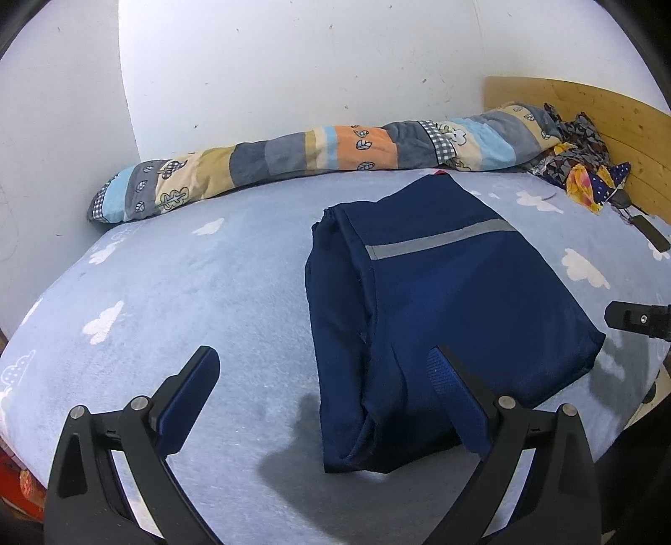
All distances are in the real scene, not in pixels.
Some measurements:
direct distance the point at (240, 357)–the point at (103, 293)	0.36 m
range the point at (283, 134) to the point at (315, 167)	0.54 m
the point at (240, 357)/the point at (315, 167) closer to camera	the point at (240, 357)
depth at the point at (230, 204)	0.61 m
